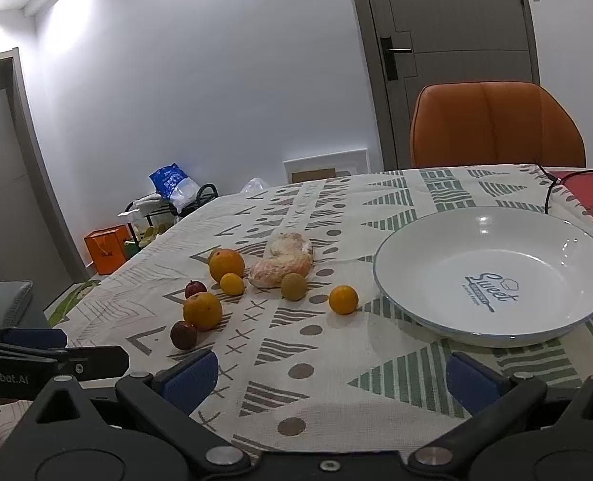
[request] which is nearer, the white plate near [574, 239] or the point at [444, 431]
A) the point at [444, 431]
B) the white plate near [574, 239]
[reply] A) the point at [444, 431]
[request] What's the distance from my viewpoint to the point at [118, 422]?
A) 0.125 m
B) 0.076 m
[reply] B) 0.076 m
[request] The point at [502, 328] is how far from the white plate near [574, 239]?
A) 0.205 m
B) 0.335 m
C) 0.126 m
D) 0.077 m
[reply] C) 0.126 m
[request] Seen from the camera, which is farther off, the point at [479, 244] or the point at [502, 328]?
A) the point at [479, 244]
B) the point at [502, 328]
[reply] A) the point at [479, 244]
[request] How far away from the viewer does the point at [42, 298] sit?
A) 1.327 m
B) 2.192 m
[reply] B) 2.192 m
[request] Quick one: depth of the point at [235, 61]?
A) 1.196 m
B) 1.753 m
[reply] B) 1.753 m
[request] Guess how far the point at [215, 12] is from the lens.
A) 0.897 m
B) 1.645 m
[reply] B) 1.645 m
